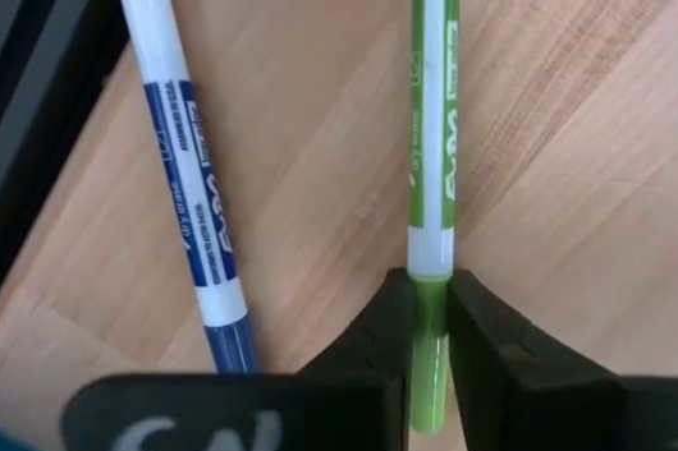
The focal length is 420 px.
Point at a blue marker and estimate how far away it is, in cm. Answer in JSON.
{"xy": [157, 40], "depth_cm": 8.9}
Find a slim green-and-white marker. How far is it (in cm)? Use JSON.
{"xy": [433, 166], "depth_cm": 9.2}
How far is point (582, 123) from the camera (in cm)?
9.5
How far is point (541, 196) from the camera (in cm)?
10.0
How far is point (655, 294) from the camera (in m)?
0.10
